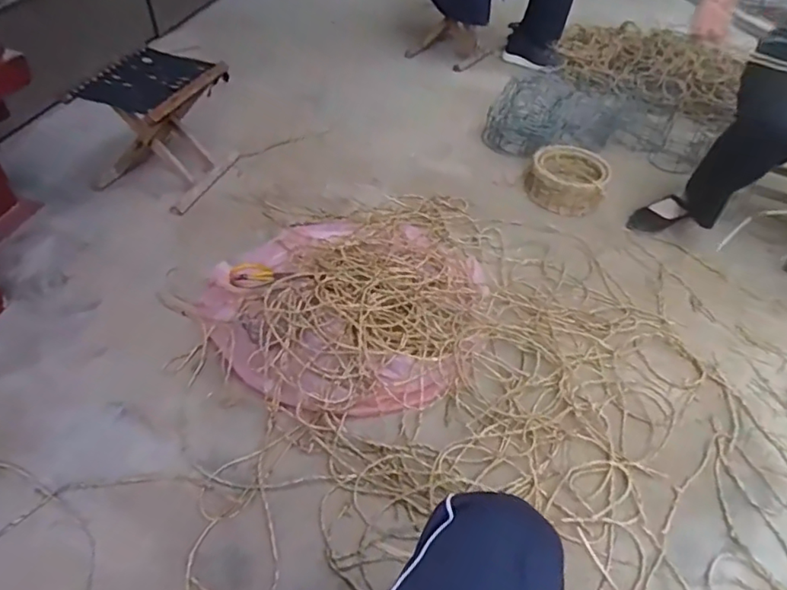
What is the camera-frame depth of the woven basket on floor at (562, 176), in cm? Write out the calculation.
Opposite edges: (524, 179), (609, 179)
True size across the line of sight ≈ 25.6 cm
Size in the image = 609 − 524 = 85 px
Focal length ≈ 560 px
Distance from the camera = focal length × true size / size in the image = 560 × 25.6 / 85 = 168.7 cm
